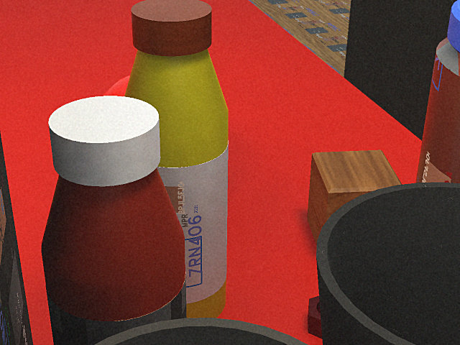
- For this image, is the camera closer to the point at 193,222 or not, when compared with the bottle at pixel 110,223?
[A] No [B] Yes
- A
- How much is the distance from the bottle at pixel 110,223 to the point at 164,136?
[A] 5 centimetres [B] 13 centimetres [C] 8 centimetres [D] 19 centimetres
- C
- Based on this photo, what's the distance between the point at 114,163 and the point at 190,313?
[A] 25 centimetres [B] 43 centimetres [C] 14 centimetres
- C
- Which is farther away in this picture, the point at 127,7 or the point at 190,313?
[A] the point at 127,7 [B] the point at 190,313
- A
